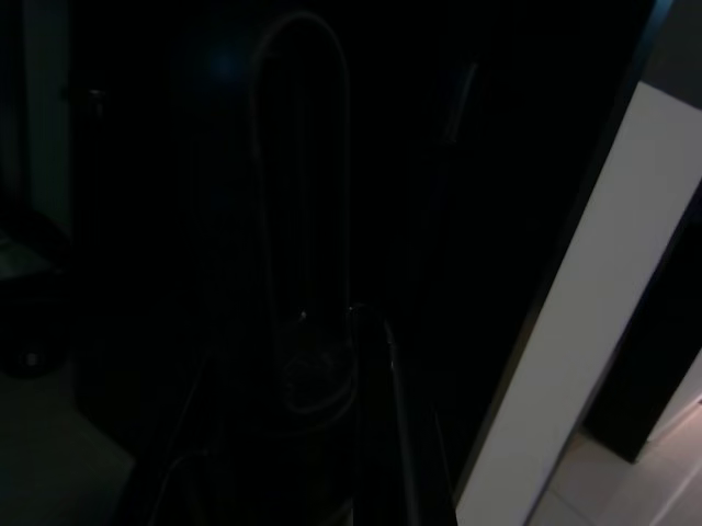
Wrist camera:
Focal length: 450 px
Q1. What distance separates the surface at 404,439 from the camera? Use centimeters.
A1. ~6.4 centimeters

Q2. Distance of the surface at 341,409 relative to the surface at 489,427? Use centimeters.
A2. ~52.4 centimeters

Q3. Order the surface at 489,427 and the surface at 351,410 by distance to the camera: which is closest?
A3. The surface at 351,410

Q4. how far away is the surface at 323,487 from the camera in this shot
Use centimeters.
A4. ~7.2 centimeters

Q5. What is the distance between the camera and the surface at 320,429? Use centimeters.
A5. ~7.0 centimeters

